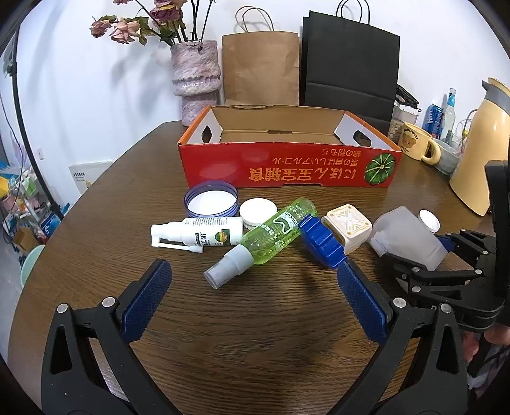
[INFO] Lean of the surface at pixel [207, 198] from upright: 87°
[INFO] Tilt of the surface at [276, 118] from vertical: 0°
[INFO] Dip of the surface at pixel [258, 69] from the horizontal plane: 81°
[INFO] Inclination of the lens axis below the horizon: 42°
